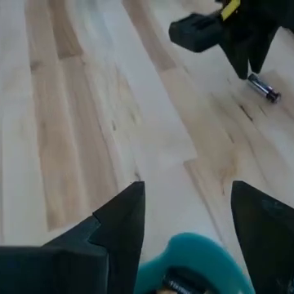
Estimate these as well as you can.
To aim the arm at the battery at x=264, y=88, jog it 121 millimetres right and 9 millimetres up.
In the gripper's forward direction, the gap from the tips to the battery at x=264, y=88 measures 249 millimetres.
